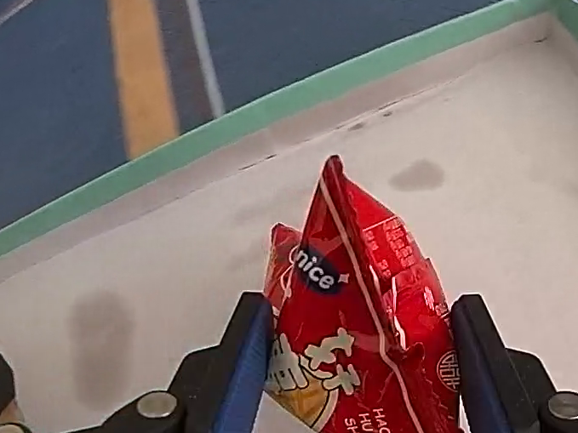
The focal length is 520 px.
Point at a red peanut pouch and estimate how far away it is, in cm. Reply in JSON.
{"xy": [363, 334], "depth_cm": 9.5}
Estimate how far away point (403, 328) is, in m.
0.094
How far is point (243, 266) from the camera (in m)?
0.185
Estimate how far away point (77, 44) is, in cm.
24.8
